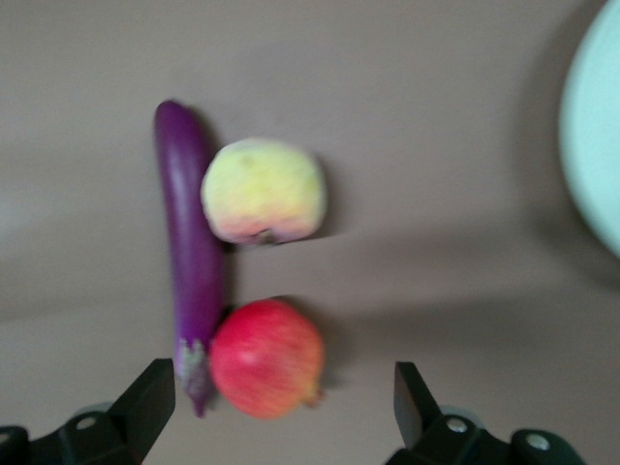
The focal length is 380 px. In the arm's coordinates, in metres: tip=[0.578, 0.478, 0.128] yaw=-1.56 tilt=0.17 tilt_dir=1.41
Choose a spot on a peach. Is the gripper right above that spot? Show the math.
Peach: pixel (263, 194)
Where the gripper would land: (326, 294)
Gap right in the image: about -0.027 m
Gap up in the image: about 0.077 m
Image right, in the arm's axes = (cos(yaw), sin(yaw)) = (cos(-1.56), sin(-1.56)) = (0.011, -1.000)
Image up, in the arm's axes = (-sin(yaw), cos(yaw)) = (1.000, 0.011)
Move = gap right * image right + gap up * image up = -0.027 * (0.011, -1.000) + 0.077 * (1.000, 0.011) = (0.077, 0.028) m
Goal = tip + move = (0.578, 0.478) + (0.077, 0.028) = (0.655, 0.506) m
Distance to move = sqrt(0.077^2 + 0.028^2) = 0.082 m
Lined up (within 0.02 m)? 0.082 >= 0.02, so no
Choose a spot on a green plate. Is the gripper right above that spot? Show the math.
Green plate: pixel (591, 99)
Where the gripper would land: (326, 294)
Gap right in the image: about 0.173 m
Gap up in the image: about 0.135 m
Image right, in the arm's axes = (cos(yaw), sin(yaw)) = (cos(-1.56), sin(-1.56)) = (0.011, -1.000)
Image up, in the arm's axes = (-sin(yaw), cos(yaw)) = (1.000, 0.011)
Move = gap right * image right + gap up * image up = 0.173 * (0.011, -1.000) + 0.135 * (1.000, 0.011) = (0.137, -0.172) m
Goal = tip + move = (0.578, 0.478) + (0.137, -0.172) = (0.715, 0.306) m
Distance to move = sqrt(0.137^2 + (-0.172)^2) = 0.220 m
Lined up (within 0.02 m)? 0.220 >= 0.02, so no
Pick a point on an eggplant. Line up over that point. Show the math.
Eggplant: pixel (186, 152)
Where the gripper would land: (326, 294)
Gap right in the image: about -0.088 m
Gap up in the image: about 0.108 m
Image right, in the arm's axes = (cos(yaw), sin(yaw)) = (cos(-1.56), sin(-1.56)) = (0.011, -1.000)
Image up, in the arm's axes = (-sin(yaw), cos(yaw)) = (1.000, 0.011)
Move = gap right * image right + gap up * image up = -0.088 * (0.011, -1.000) + 0.108 * (1.000, 0.011) = (0.107, 0.089) m
Goal = tip + move = (0.578, 0.478) + (0.107, 0.089) = (0.685, 0.567) m
Distance to move = sqrt(0.107^2 + 0.089^2) = 0.139 m
Lined up before moving (within 0.02 m)? 0.139 >= 0.02, so no
